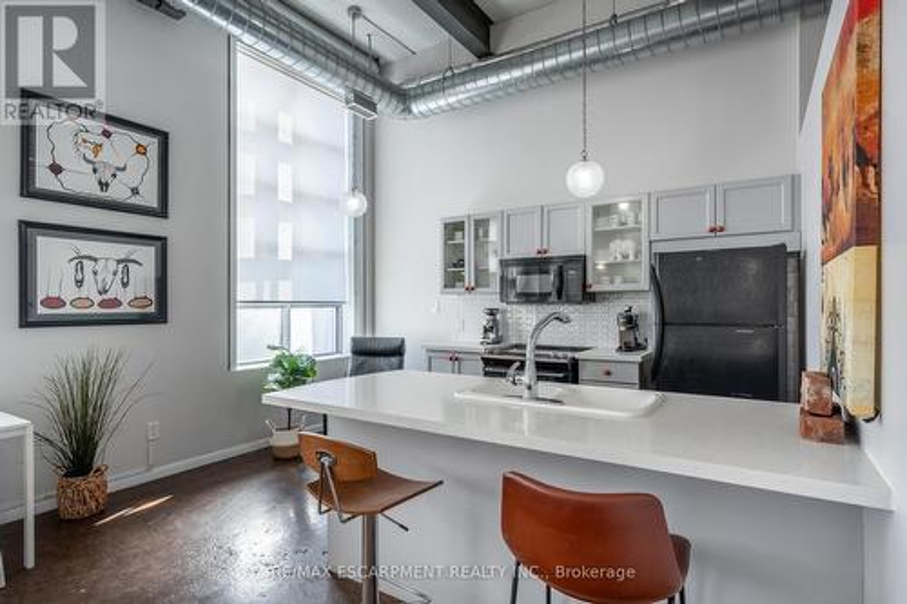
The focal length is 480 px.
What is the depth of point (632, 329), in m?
4.047
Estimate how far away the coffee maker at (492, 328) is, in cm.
487.5
